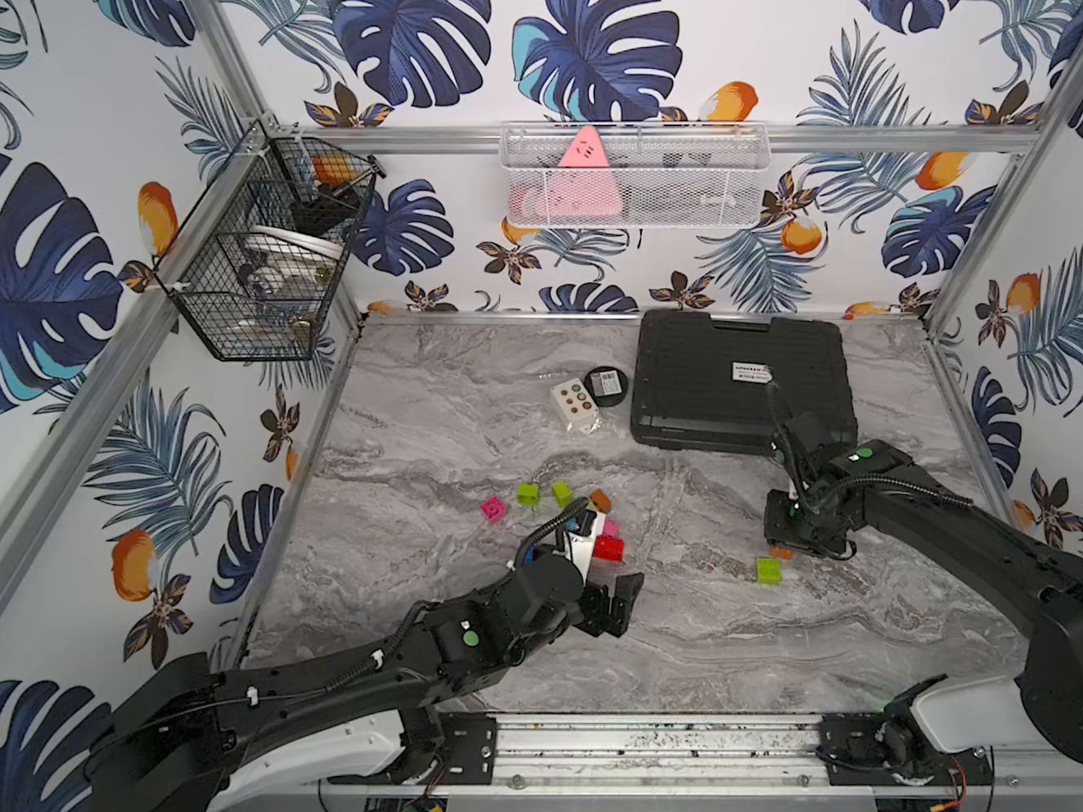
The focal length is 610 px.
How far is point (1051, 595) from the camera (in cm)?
45.0
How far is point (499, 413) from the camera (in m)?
1.096
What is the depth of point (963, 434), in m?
1.093
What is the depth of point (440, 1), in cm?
81.4
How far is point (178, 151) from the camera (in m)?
0.793
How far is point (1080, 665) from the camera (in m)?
0.423
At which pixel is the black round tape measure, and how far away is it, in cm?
(606, 385), 110.8 cm
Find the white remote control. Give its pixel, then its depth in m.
(575, 401), 1.063 m
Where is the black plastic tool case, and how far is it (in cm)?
(787, 381), 104.9 cm
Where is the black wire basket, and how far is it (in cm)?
(253, 277), 85.0 cm
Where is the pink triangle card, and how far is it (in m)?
(584, 183), 0.925 m
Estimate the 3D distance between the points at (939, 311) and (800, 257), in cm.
31.8
